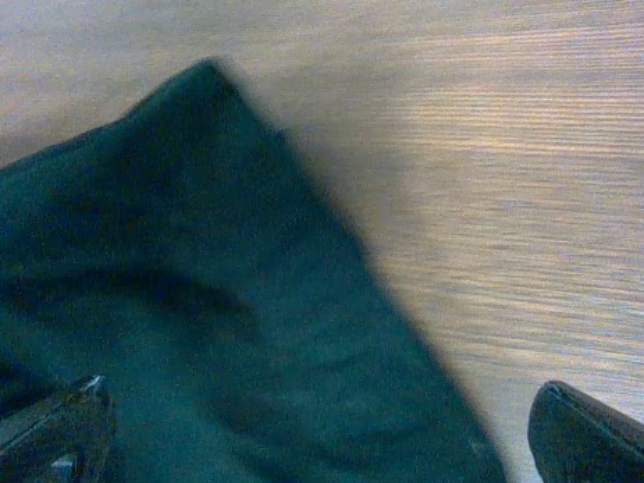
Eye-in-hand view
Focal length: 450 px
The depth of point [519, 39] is 24.2cm.
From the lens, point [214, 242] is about 25.3cm away.
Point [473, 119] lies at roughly 23.9cm from the camera.
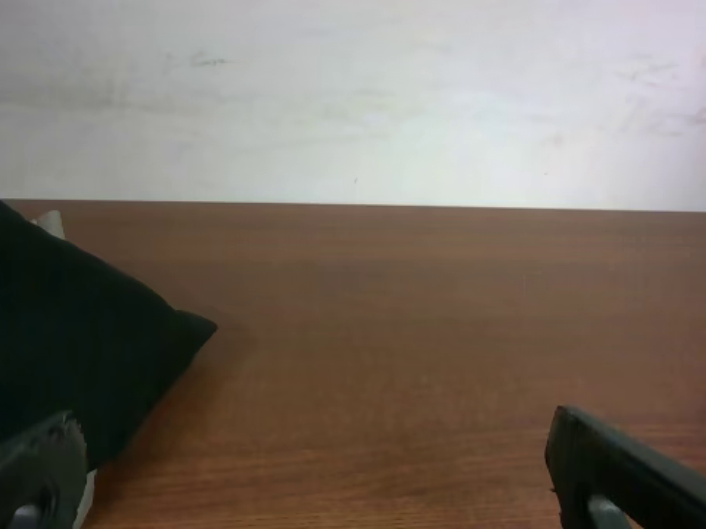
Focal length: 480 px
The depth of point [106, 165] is 56.6cm.
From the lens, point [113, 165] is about 56.8cm away.
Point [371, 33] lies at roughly 55.0cm from the camera.
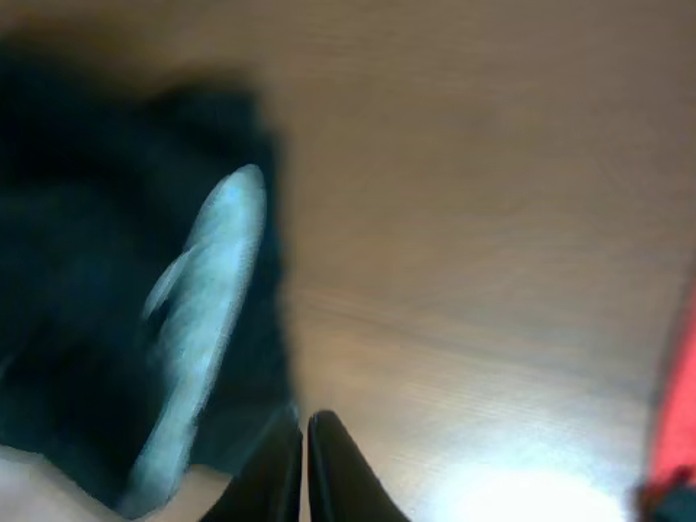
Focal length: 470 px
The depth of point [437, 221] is 31.3cm.
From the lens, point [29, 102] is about 32.8cm away.
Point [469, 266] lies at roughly 31.2cm from the camera.
